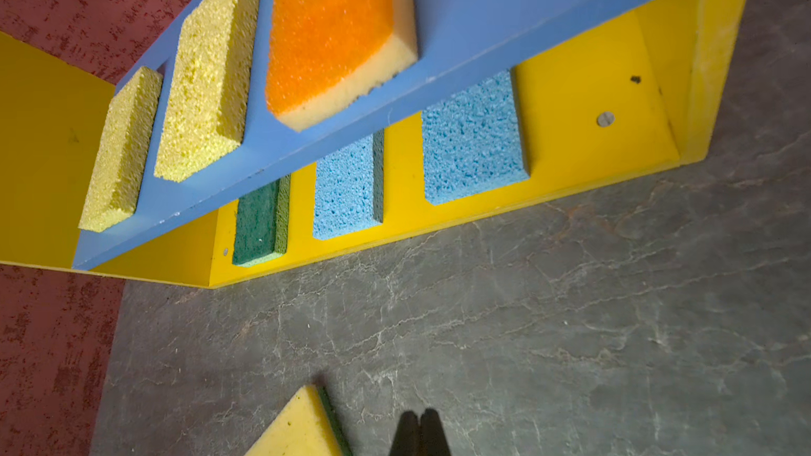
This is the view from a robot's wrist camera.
If a grayscale depth render shows close things white and distant things black, which would be whiter, the yellow-faced sponge near (207, 96) or the shelved orange sponge near (344, 19)?
The shelved orange sponge.
Assuming identical actual sizes, which would cover more pixels: the yellow-faced sponge near (207, 96) or the shelved orange sponge near (344, 19)?
The shelved orange sponge.
